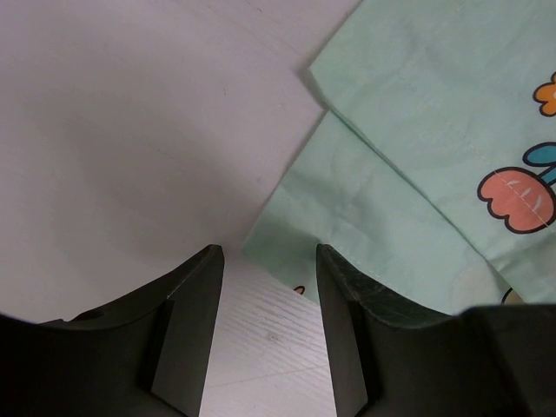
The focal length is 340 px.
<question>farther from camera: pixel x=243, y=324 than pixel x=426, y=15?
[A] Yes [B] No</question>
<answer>[A]</answer>
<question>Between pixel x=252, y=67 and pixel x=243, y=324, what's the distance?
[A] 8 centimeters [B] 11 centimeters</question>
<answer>[B]</answer>
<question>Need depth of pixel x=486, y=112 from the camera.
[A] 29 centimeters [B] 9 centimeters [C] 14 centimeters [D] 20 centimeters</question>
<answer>[C]</answer>
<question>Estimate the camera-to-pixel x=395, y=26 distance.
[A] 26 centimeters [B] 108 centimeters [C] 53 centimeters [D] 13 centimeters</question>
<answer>[D]</answer>
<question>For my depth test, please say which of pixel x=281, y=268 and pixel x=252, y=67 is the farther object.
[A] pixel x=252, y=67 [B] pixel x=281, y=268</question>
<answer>[B]</answer>
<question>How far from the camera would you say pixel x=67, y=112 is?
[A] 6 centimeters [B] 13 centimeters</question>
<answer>[B]</answer>
